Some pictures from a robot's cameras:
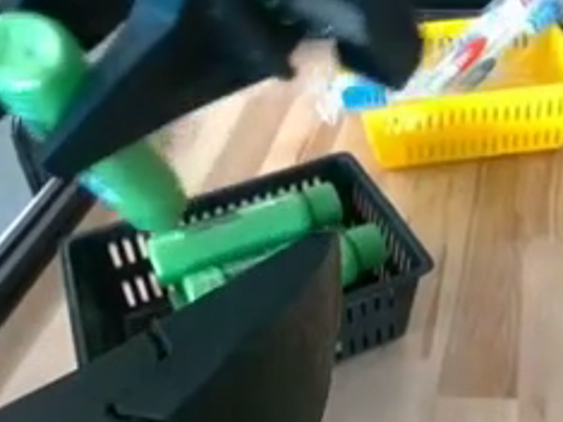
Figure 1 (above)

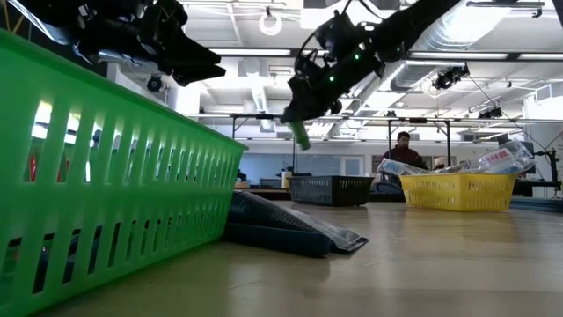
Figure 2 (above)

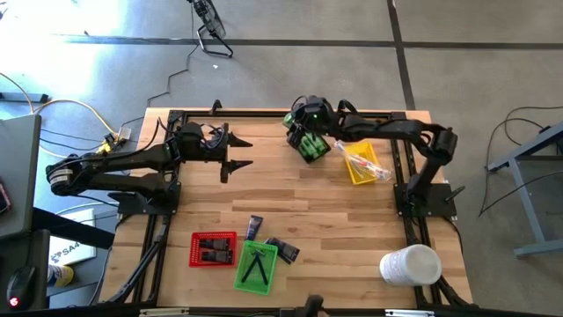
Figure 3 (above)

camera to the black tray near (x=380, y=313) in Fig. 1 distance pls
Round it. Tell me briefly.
Roughly 0.37 m from the viewpoint.
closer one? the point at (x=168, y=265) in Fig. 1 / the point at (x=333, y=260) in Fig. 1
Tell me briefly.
The nearer one is the point at (x=333, y=260) in Fig. 1.
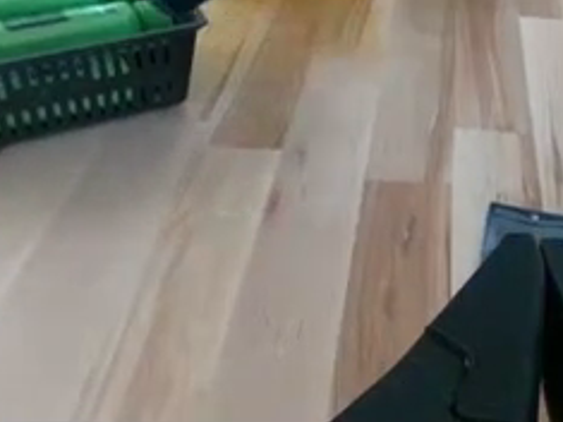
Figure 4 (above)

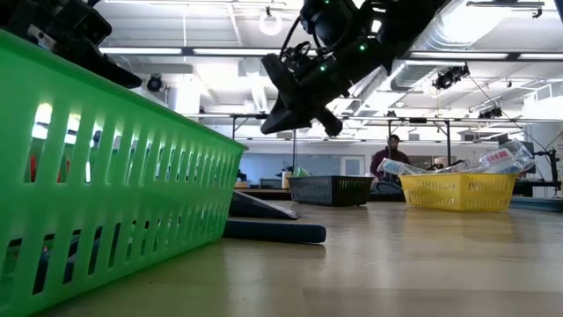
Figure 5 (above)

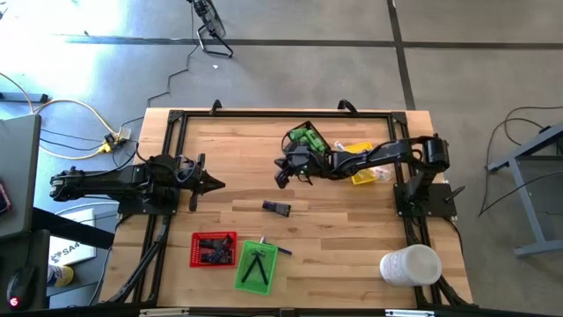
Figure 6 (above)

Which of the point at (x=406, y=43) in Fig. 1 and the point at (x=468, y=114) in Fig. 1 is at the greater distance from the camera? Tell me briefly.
The point at (x=468, y=114) in Fig. 1 is farther.
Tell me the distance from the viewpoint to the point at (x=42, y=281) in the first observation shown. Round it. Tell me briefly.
About 0.49 m from the camera.
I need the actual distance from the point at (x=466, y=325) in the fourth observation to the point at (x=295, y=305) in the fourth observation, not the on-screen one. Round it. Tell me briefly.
I'd say 0.25 m.
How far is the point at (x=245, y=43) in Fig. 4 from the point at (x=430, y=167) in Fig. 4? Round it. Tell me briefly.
0.17 m or so.
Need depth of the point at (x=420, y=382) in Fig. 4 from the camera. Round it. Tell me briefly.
That's 0.07 m.
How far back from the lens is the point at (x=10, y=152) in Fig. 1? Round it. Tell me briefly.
Roughly 2.38 m.
